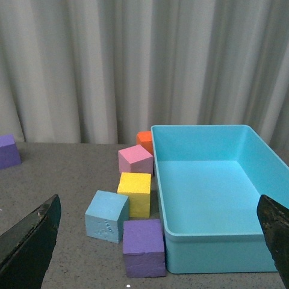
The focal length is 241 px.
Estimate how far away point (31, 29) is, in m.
0.563
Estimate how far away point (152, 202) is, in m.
0.498
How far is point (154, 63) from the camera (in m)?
0.611
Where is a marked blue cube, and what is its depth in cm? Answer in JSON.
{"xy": [107, 215], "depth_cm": 39.4}
